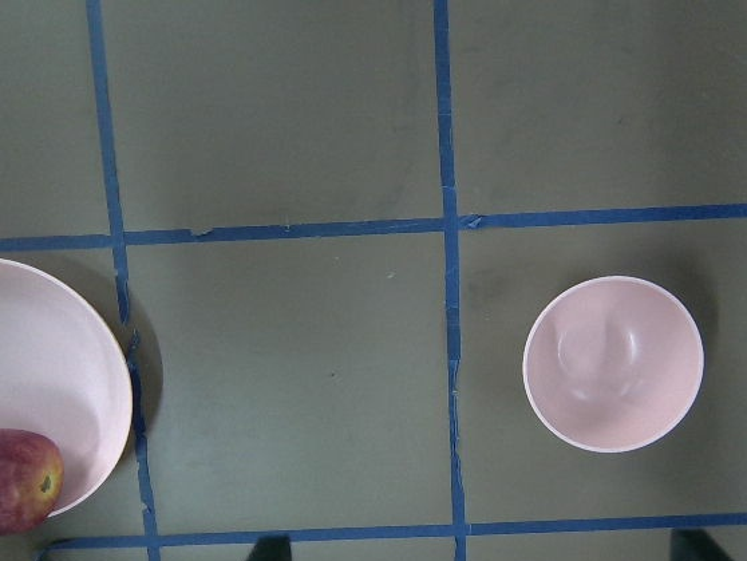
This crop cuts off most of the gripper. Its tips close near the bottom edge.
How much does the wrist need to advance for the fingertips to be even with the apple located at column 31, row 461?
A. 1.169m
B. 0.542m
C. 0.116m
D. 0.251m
D. 0.251m
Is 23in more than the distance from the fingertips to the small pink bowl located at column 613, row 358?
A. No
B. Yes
B. Yes
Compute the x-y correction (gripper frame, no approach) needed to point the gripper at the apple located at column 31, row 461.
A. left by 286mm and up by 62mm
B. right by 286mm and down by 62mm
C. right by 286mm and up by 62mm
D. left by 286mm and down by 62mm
D. left by 286mm and down by 62mm
